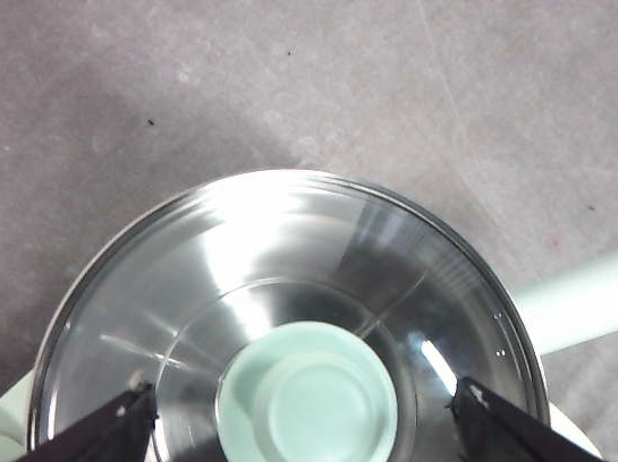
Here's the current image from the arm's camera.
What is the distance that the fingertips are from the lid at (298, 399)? 0.005 meters
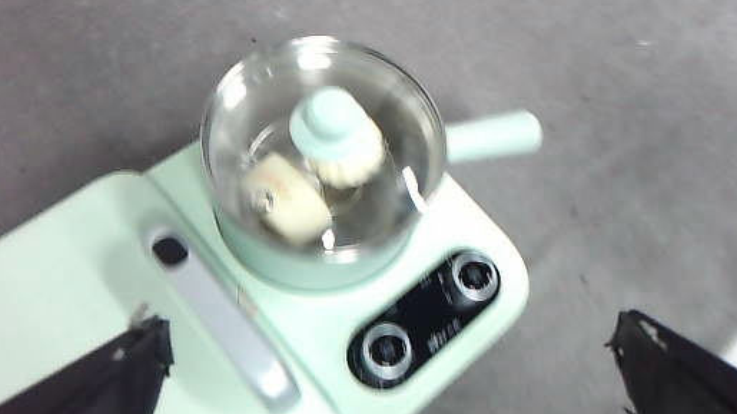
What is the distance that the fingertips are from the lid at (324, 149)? 0.273 meters
